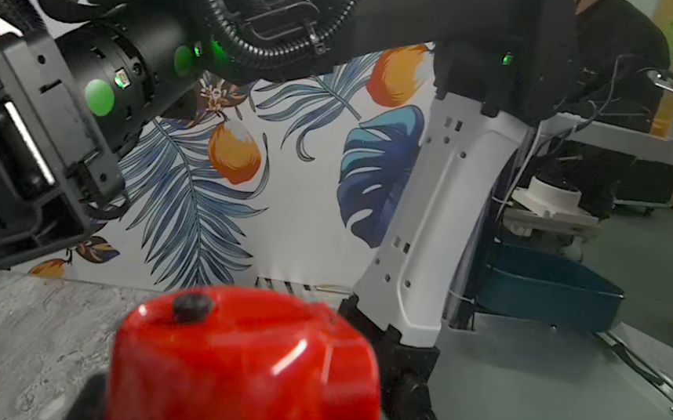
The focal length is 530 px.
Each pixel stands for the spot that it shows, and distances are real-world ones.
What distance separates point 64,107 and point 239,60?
104mm

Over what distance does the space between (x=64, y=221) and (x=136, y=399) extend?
124 millimetres

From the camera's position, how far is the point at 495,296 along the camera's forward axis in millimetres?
878

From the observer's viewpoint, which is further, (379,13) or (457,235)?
(457,235)

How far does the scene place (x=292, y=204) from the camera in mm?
763

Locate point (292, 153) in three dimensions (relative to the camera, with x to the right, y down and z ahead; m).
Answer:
(-0.066, -0.075, 0.733)

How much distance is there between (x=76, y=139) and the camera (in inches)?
6.57

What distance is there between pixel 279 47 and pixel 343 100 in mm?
463

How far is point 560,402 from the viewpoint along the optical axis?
0.756 m

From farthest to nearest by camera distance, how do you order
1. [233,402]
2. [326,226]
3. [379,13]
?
[326,226], [379,13], [233,402]

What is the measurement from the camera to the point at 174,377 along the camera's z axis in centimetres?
6.9

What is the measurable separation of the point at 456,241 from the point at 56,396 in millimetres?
392

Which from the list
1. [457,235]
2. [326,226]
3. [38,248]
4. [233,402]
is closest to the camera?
[233,402]

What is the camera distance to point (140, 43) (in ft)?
0.719

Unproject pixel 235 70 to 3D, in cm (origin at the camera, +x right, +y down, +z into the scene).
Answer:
(-5.3, -6.8, 26.3)

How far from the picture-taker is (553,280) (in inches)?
38.02

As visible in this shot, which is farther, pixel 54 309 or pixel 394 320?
pixel 54 309

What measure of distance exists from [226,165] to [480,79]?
388mm

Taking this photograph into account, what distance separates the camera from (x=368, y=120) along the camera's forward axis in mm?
744

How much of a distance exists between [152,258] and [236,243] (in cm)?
12.1

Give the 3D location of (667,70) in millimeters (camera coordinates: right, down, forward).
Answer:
(355, -150, 647)

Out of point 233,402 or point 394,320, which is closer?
point 233,402

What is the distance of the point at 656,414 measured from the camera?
805mm
